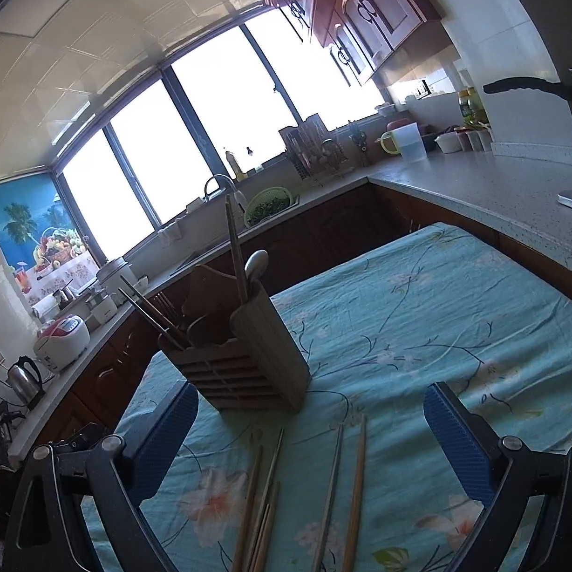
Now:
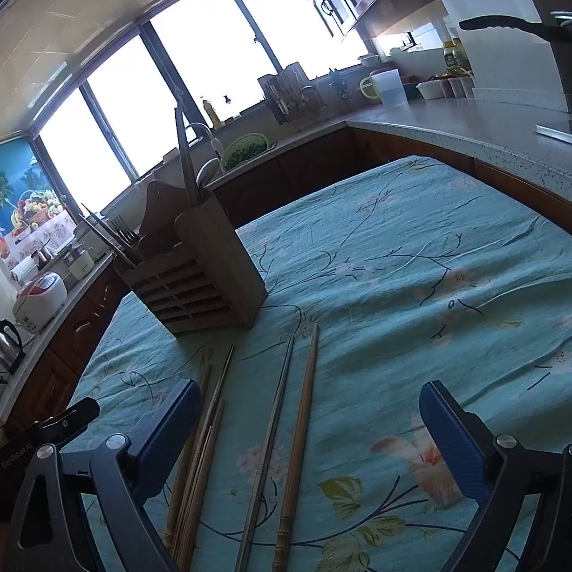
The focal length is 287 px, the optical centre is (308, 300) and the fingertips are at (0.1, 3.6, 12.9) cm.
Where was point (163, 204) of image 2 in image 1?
[209, 291]
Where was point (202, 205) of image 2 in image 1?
[253, 300]
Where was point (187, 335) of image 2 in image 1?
[232, 411]
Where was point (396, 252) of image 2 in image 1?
[433, 342]
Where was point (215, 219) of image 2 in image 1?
[265, 313]
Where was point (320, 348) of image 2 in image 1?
[368, 438]
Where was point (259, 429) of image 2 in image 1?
[315, 508]
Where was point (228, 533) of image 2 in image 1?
out of view
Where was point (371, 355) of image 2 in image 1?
[414, 445]
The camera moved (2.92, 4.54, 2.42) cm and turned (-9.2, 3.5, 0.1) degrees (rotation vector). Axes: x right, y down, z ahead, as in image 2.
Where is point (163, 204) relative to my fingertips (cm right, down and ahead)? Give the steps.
In image 1: (209, 291)
Lens distortion: too large to triangulate
Depth ≈ 28.0 cm
Right of the camera ≈ -16.3 cm
Down from the camera ≈ -10.8 cm
Offset = (right, down, depth) - fingertips = (-16.3, -10.8, 28.0) - (0.1, 3.6, 12.9) = (-16.4, -14.4, 15.1) cm
Between the fingers? no
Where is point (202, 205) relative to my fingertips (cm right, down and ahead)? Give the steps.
In image 1: (253, 300)
Lens distortion: too large to triangulate
Depth ≈ 24.7 cm
Right of the camera ≈ -10.0 cm
Down from the camera ≈ -9.0 cm
Offset = (right, down, depth) - fingertips = (-10.0, -9.0, 24.7) - (0.1, 3.6, 12.9) = (-10.1, -12.6, 11.8) cm
Between the fingers? no
